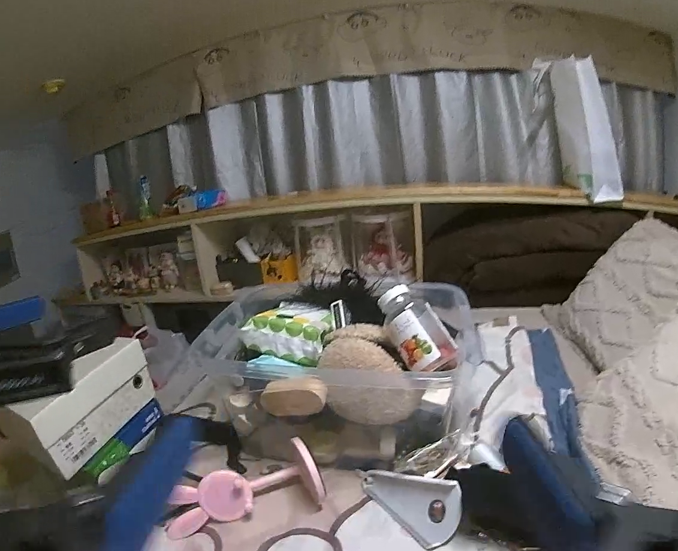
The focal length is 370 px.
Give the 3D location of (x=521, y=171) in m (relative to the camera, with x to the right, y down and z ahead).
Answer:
(0.601, -0.360, 1.096)

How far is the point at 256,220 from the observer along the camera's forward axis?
4.014 ft

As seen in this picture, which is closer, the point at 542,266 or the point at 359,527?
the point at 359,527

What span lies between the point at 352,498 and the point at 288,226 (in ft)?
2.914

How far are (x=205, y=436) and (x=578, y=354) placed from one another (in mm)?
766

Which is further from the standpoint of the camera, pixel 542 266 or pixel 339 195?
pixel 339 195

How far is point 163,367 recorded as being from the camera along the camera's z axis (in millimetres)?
1113

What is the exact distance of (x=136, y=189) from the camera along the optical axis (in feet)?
4.793

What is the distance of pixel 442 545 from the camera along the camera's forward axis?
33.8 cm

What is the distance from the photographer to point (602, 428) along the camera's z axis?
401 millimetres

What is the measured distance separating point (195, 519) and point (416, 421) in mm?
324

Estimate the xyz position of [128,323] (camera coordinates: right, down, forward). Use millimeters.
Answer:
(-880, 181, 1358)

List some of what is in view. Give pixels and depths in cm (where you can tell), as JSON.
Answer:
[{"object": "tan plush", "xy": [367, 373], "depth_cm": 39.7}, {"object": "white shoebox", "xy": [98, 408], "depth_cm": 47.9}, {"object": "clear plastic bin", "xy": [442, 385]}, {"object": "pink rabbit-shaped stand", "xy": [225, 492], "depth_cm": 40.0}]

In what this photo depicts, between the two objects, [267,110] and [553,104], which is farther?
[267,110]

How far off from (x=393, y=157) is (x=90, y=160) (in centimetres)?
172.8

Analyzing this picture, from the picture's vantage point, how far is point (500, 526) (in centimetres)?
30.2

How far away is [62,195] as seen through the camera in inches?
62.78

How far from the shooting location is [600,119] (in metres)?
0.694
